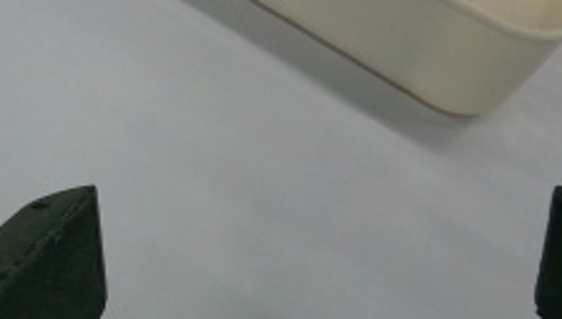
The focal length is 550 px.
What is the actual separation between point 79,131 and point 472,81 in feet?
0.422

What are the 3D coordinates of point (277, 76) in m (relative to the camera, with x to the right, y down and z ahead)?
(-0.001, -0.030, 0.201)

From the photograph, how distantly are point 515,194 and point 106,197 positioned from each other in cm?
13.7

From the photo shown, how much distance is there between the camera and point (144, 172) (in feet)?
0.545

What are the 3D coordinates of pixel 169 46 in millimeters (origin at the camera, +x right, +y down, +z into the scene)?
(-41, -41, 199)

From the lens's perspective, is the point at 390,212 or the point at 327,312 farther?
the point at 390,212

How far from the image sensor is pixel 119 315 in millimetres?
139

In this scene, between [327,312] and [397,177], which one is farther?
[397,177]

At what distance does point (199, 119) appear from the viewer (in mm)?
182

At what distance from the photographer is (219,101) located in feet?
0.618

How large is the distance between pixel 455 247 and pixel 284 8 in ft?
0.348

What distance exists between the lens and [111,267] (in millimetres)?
146

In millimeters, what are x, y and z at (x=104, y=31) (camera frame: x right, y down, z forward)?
(-64, -46, 197)

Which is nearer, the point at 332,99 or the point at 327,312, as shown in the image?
the point at 327,312

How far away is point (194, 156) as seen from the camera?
0.173 metres

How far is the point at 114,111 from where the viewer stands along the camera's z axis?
17.7 cm

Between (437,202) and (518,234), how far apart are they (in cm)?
2.9

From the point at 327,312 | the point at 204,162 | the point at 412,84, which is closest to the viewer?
the point at 327,312

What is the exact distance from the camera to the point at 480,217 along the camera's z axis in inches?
7.19

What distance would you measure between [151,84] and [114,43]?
23 millimetres

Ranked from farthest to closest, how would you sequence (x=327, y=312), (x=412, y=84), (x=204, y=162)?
(x=412, y=84)
(x=204, y=162)
(x=327, y=312)

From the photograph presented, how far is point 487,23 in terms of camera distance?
0.163 meters

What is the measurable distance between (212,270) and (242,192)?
0.028 meters
